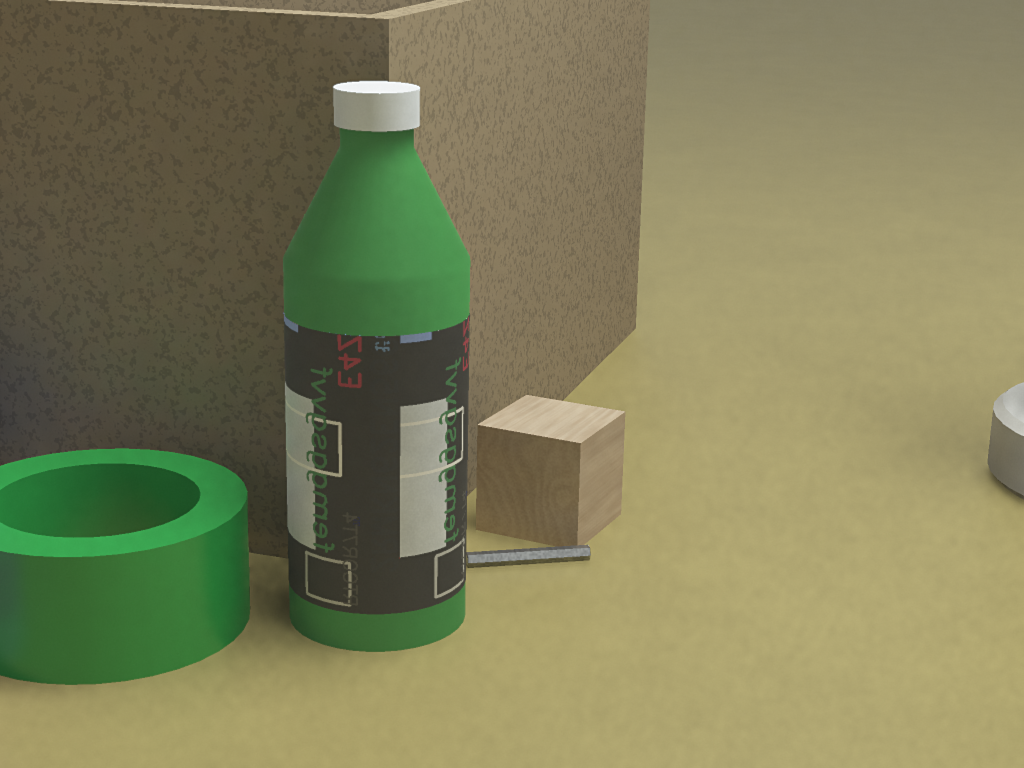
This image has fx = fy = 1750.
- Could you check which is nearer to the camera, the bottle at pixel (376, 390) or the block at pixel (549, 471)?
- The bottle
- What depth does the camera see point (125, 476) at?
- 684 mm
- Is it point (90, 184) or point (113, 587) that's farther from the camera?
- Point (90, 184)
